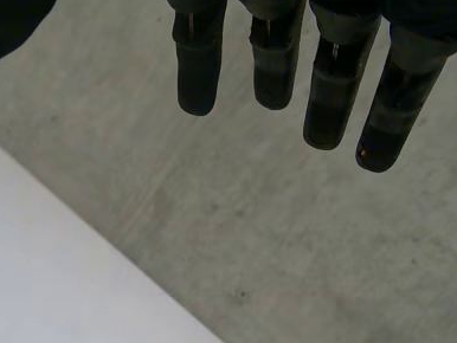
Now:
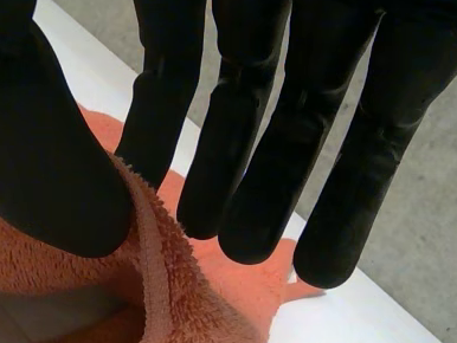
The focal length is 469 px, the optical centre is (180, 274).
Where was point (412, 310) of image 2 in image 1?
out of view
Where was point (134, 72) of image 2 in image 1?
hidden
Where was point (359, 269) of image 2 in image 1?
out of view
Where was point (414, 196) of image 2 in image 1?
[278, 290]
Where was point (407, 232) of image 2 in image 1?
[275, 321]
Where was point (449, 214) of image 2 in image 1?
[308, 306]
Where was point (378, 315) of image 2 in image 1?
out of view
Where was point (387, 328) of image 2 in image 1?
out of view
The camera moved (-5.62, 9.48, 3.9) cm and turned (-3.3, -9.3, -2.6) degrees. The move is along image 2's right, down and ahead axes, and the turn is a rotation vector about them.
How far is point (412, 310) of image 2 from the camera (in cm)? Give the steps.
Same point in image 1: out of view, so can't triangulate
Depth ≈ 62.7 cm
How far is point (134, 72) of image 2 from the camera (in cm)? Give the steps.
Same point in image 1: hidden, so can't triangulate
Depth ≈ 77.7 cm
